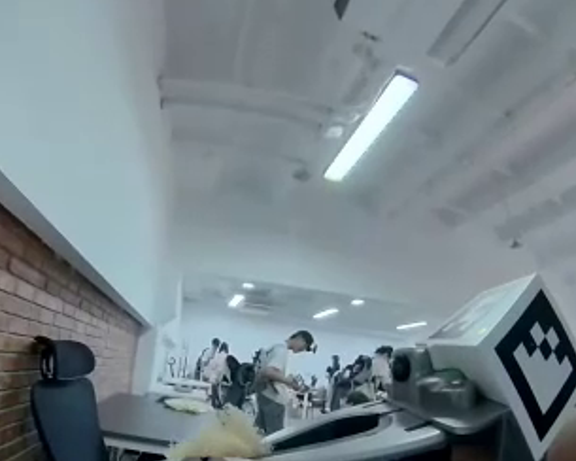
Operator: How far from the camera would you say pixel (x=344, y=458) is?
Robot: About 0.096 meters
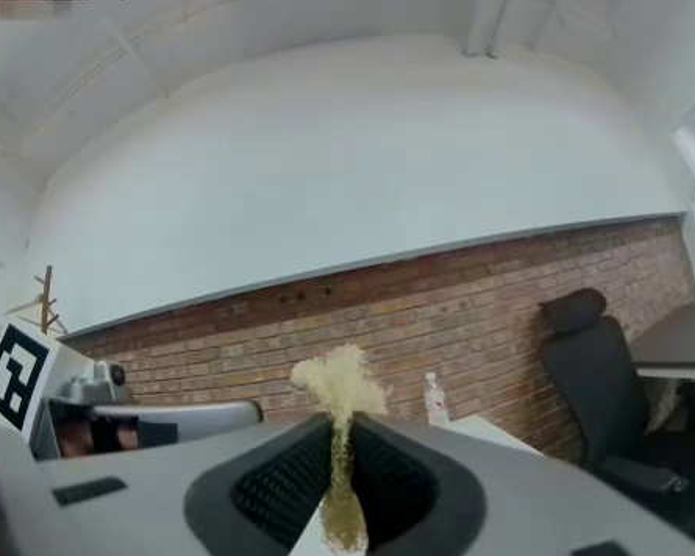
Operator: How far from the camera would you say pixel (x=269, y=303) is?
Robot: About 0.963 meters
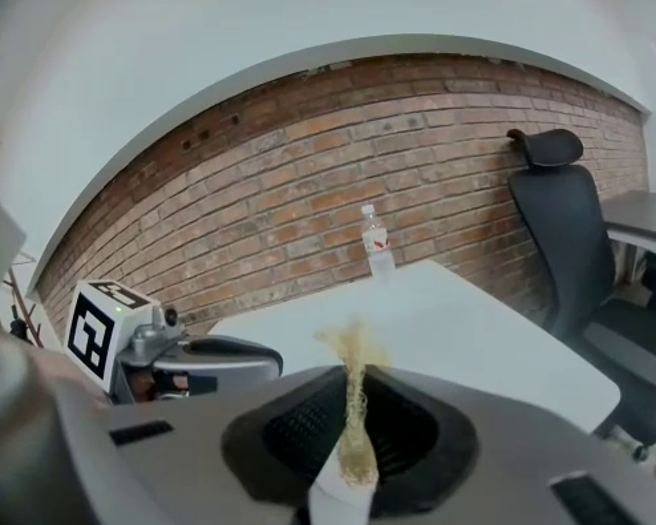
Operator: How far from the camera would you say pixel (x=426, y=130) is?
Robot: About 0.525 meters
